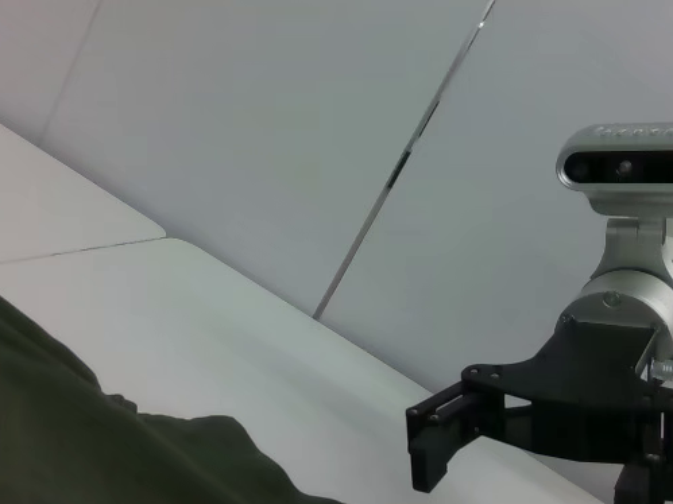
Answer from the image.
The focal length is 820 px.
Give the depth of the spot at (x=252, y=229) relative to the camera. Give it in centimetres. 81.6 cm
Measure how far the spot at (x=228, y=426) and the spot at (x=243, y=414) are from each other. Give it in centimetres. 4.1 cm
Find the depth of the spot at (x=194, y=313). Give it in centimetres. 67.2 cm
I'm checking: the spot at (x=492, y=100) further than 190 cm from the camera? no
